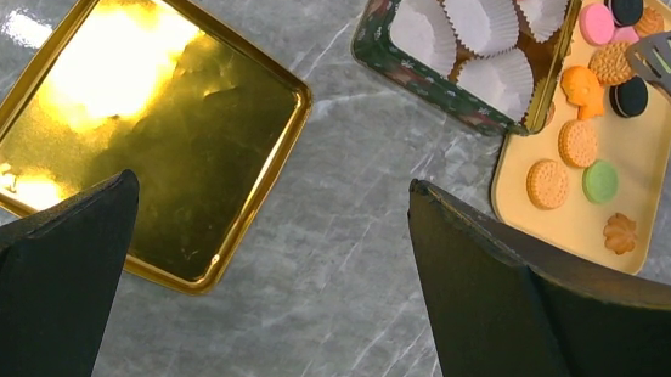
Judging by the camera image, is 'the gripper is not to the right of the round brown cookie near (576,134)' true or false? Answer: true
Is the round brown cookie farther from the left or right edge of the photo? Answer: left
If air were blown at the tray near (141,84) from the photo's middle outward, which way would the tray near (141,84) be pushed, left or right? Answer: left
